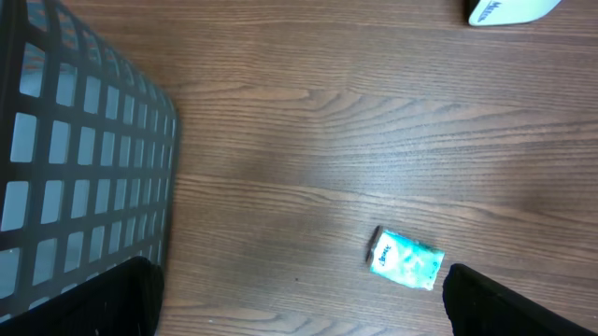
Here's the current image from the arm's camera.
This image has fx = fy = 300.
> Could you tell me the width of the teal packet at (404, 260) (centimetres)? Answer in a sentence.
The teal packet at (404, 260) is roughly 4.9 cm across.
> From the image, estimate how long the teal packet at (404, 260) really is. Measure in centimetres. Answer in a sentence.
Based on the photo, the length of the teal packet at (404, 260) is estimated at 7.6 cm.
